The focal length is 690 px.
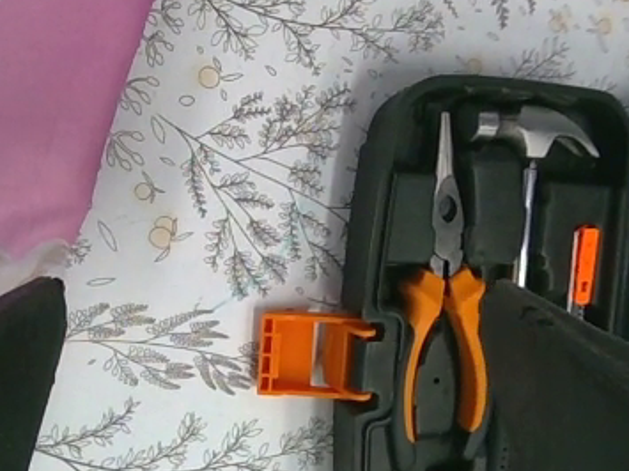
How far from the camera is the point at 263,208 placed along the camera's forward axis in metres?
0.302

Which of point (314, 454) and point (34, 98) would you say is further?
point (314, 454)

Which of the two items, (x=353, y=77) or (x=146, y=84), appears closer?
(x=146, y=84)

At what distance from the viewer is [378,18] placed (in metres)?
0.314

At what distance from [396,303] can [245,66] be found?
4.82 inches

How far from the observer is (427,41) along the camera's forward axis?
326mm

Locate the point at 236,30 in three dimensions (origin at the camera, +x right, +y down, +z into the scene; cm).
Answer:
(-3.3, -8.6, 28.7)

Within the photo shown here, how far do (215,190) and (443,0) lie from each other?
14.4 cm

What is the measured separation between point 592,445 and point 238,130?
21.9 centimetres

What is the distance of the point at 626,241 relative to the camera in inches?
13.82

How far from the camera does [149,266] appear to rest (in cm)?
28.4

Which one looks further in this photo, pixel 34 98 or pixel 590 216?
pixel 590 216

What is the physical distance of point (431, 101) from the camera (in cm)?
30.2

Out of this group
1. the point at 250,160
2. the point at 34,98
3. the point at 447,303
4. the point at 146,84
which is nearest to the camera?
the point at 34,98

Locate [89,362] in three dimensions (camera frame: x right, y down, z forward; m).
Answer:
(-0.092, 0.051, 0.279)

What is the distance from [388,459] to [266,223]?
0.390 feet

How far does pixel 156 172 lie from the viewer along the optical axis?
0.281 metres

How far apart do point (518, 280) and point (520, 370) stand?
217 millimetres

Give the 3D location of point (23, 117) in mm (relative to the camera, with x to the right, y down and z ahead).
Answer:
(-96, -39, 223)

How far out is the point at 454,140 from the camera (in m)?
0.317

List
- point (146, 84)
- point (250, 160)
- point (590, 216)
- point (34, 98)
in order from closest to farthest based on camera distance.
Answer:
point (34, 98) < point (146, 84) < point (250, 160) < point (590, 216)

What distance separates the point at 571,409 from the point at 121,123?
0.702 ft

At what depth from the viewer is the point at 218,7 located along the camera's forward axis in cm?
28.2
